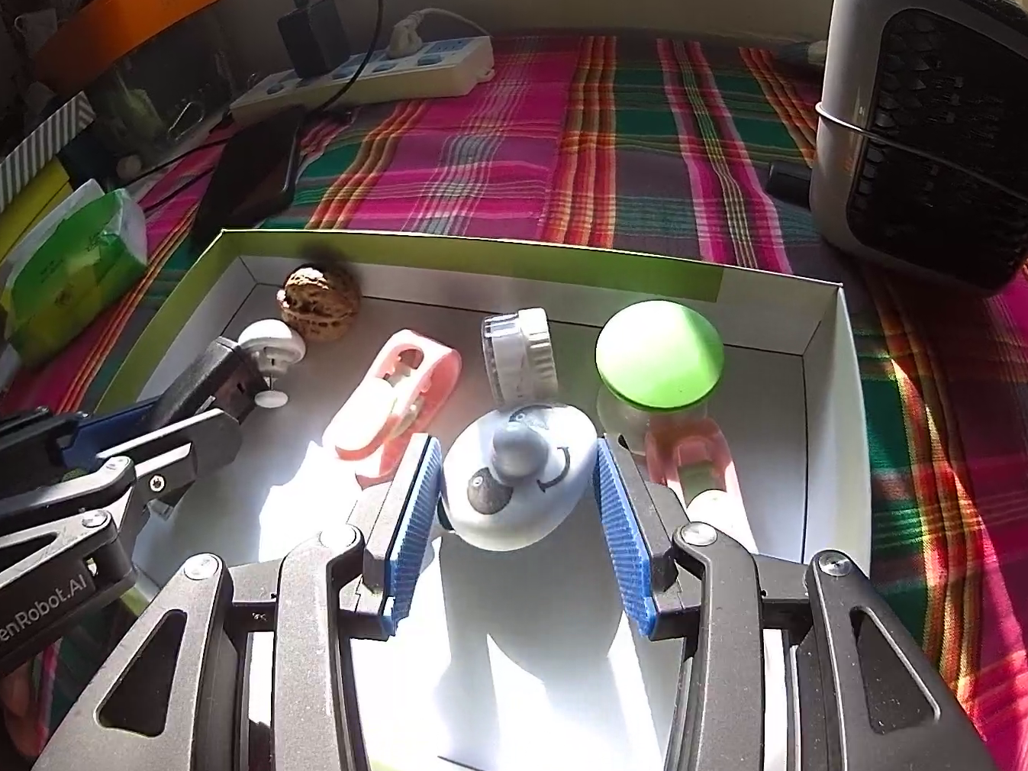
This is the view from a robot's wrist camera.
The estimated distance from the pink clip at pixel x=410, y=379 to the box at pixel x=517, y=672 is 8.7 cm.
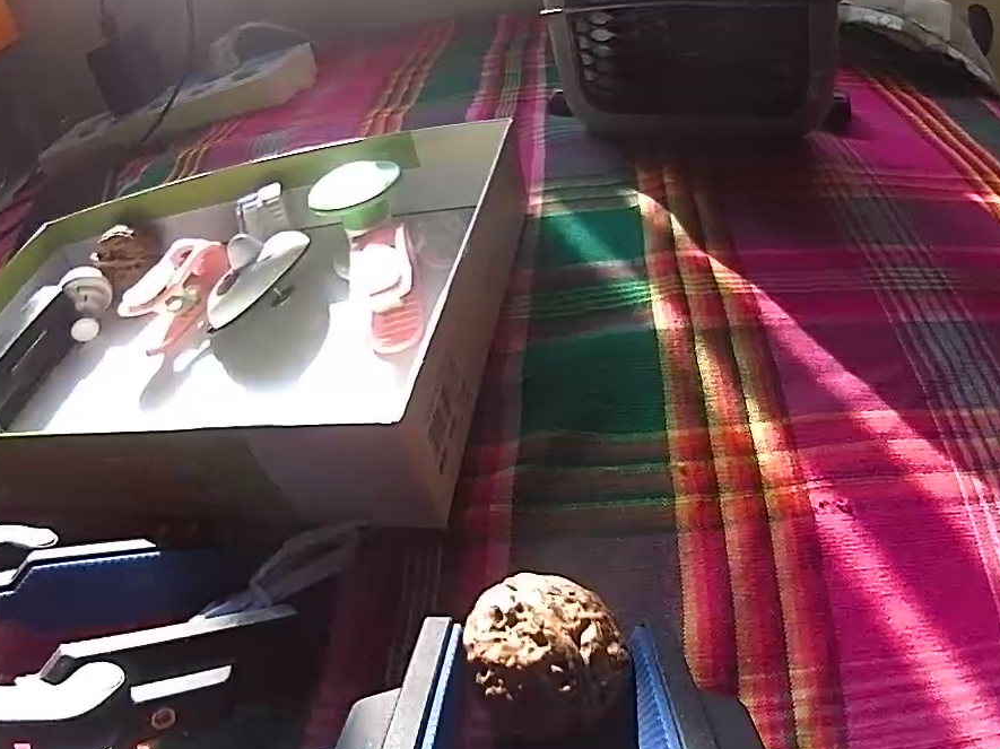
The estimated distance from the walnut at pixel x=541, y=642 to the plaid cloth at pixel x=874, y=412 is 10.6 cm.
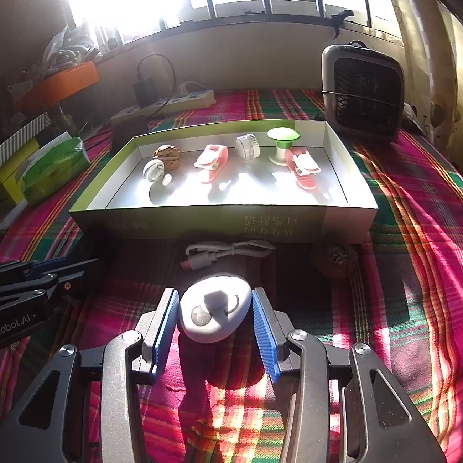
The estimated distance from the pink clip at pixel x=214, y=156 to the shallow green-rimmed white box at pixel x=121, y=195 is 11.1 cm.
